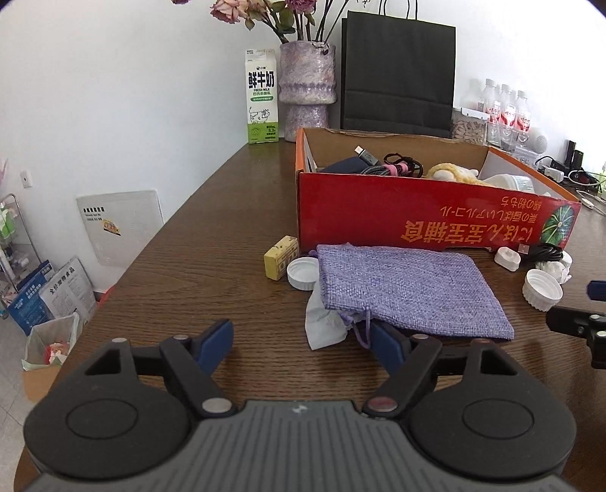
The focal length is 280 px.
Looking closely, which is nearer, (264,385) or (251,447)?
(251,447)

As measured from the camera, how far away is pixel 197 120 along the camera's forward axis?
686 mm

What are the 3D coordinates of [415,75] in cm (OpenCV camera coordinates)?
(25.1, -39.0, 49.3)

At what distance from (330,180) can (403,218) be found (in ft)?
0.222

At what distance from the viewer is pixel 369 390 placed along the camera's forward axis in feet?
0.443

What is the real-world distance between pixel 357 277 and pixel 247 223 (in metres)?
0.159

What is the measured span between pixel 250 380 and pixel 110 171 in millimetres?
957

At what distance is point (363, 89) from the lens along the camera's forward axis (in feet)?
1.730

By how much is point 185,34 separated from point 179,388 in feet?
2.728

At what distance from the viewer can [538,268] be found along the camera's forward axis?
204 millimetres

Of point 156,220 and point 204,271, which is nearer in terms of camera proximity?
point 204,271

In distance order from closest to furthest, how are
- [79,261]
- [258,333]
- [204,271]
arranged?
[258,333]
[204,271]
[79,261]

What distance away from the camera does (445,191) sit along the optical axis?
198mm

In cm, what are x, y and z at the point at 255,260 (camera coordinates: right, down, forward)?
(-3.8, 0.7, 23.4)

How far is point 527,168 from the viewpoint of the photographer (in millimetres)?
294

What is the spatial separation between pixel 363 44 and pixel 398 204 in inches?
19.39

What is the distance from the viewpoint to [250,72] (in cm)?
53.0

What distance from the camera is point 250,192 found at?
362 millimetres

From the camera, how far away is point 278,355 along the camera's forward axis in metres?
0.156

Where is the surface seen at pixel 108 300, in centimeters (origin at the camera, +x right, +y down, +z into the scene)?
(-15.6, 3.8, 18.9)

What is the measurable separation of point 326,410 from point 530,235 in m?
0.288

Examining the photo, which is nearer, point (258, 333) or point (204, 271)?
point (258, 333)

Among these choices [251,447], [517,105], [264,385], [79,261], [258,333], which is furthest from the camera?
[79,261]
